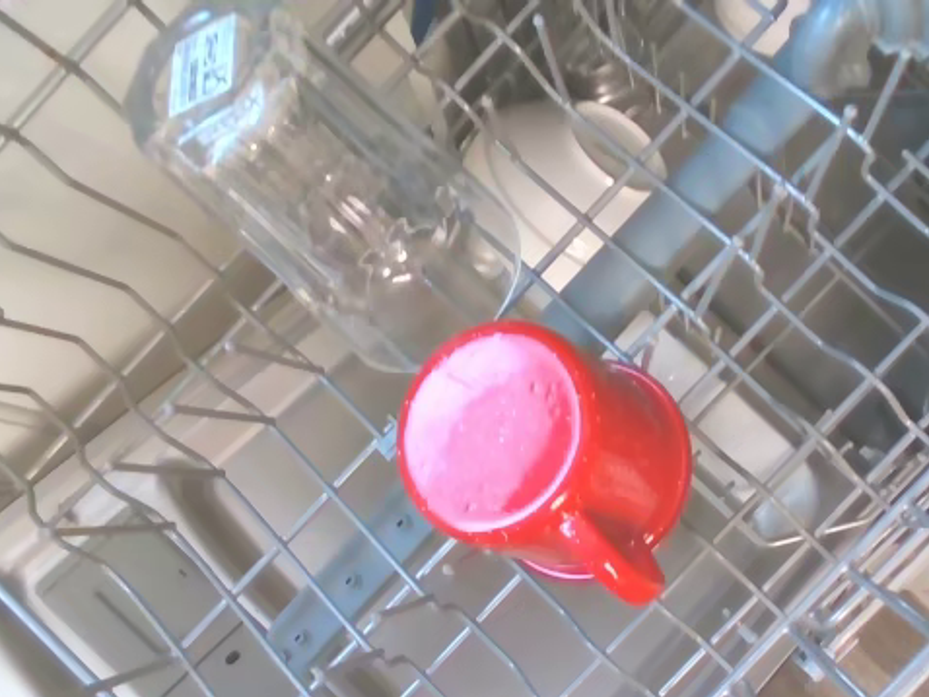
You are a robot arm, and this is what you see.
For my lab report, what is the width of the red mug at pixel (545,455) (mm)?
approx. 71 mm
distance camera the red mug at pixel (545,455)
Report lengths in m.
approx. 0.383 m
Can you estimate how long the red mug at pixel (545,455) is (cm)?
approx. 11.3 cm
